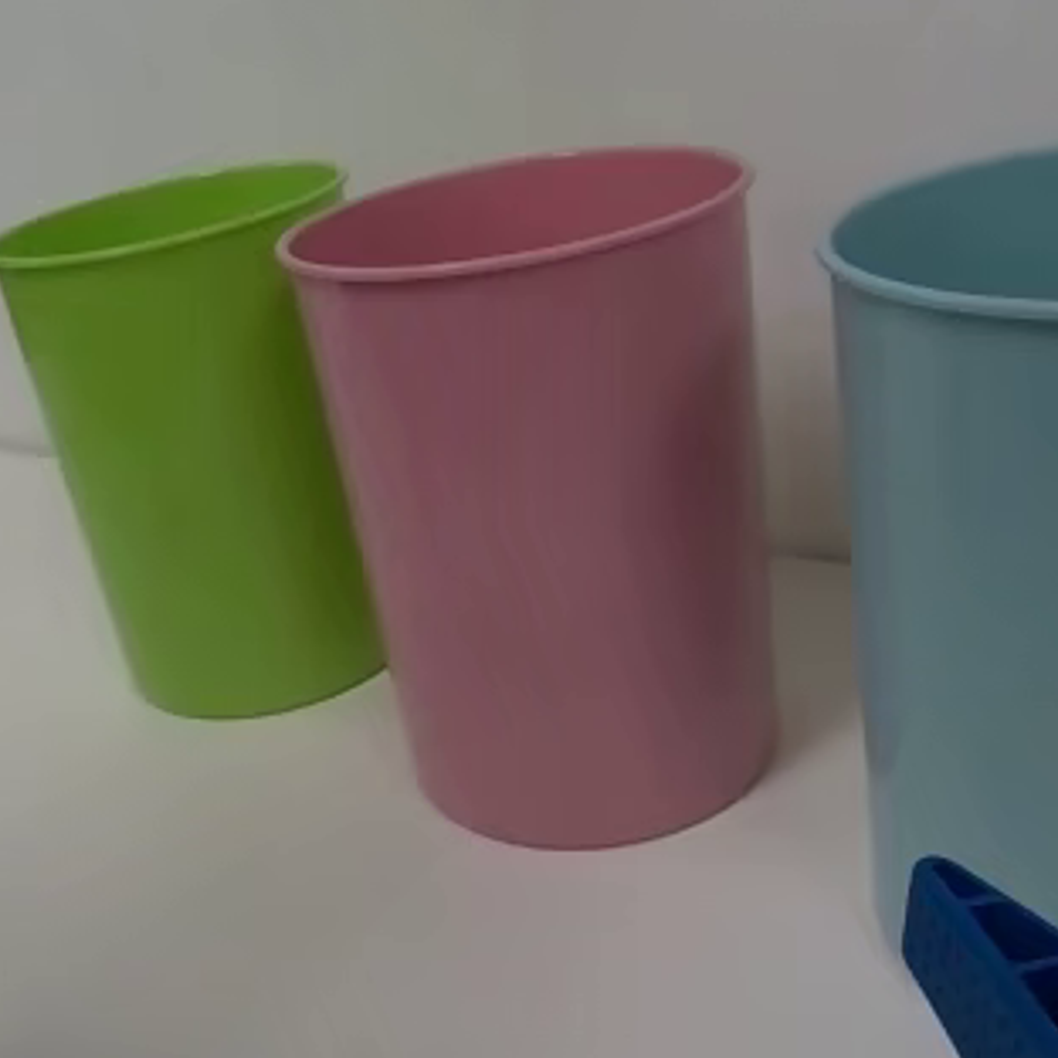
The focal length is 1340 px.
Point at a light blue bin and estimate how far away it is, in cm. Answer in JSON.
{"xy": [1052, 523], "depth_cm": 29.6}
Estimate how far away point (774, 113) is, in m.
0.585
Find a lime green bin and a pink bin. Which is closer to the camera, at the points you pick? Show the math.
Lime green bin: at (211, 432), depth: about 55.3 cm
Pink bin: at (561, 496), depth: about 42.4 cm
Compare the depths: 42.4 < 55.3
Closer to the camera: pink bin
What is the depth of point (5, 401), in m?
1.025
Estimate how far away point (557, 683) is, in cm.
45.6
